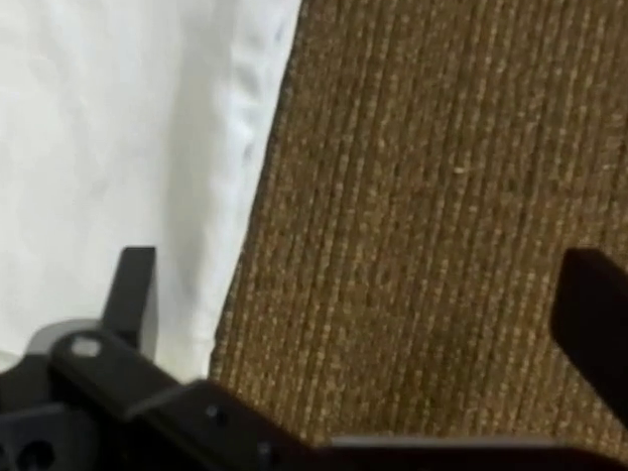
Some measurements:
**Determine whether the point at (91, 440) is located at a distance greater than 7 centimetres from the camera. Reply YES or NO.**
YES.

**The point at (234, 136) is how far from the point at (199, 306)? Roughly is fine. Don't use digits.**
Four centimetres.

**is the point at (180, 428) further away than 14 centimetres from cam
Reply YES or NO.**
NO.

